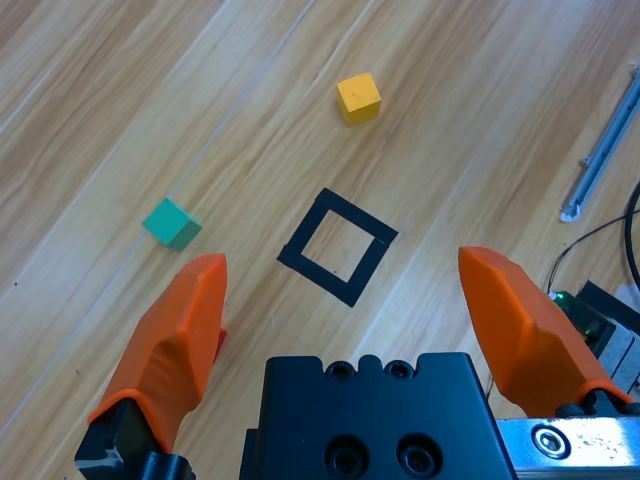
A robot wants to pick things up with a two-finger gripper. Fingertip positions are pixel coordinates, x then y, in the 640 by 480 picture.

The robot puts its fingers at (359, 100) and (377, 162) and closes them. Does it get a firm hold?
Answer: No

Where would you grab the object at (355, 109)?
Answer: [[357, 72], [362, 139]]

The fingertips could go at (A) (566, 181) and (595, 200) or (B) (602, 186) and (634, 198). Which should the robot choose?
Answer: A

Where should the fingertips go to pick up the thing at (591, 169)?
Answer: [[570, 175], [599, 191]]

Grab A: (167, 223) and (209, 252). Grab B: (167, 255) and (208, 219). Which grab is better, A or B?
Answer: B

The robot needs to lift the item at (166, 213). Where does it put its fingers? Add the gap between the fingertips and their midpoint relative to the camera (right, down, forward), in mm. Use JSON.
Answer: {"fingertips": [[152, 238], [203, 217]], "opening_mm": 65, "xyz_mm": [-164, -18, 458]}

